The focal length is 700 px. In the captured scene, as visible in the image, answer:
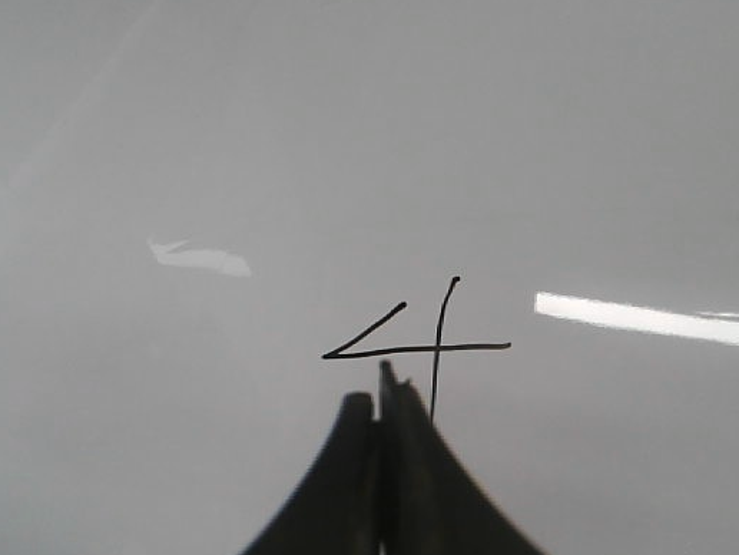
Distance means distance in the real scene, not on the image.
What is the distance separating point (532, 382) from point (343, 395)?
11.6 cm

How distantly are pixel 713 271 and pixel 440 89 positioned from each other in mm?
194

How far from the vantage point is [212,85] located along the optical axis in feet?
1.65

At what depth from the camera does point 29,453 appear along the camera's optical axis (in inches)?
20.03

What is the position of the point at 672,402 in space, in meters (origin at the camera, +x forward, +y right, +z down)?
(0.383, 0.162, 0.066)

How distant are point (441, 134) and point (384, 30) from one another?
3.30 inches

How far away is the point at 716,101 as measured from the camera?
39.6 cm

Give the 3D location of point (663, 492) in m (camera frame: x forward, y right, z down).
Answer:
(0.378, 0.154, 0.112)

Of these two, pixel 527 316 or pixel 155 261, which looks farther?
pixel 155 261

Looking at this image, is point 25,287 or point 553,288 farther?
point 25,287

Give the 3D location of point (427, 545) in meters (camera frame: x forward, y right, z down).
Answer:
(0.072, 0.006, 0.027)

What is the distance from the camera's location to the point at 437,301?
433mm

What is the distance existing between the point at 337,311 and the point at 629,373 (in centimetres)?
17.7

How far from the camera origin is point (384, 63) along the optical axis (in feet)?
1.52

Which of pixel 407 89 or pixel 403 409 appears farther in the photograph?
pixel 407 89

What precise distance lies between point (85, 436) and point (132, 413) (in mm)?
40

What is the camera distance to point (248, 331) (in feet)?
1.54

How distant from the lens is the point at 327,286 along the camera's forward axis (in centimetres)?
45.7

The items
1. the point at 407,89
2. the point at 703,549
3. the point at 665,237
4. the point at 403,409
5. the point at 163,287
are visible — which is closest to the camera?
the point at 403,409

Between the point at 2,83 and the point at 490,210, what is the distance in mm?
406

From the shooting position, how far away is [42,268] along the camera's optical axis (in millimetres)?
527

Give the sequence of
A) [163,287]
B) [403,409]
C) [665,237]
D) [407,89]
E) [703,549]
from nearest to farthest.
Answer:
[403,409] → [703,549] → [665,237] → [407,89] → [163,287]

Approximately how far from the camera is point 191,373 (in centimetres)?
47.8
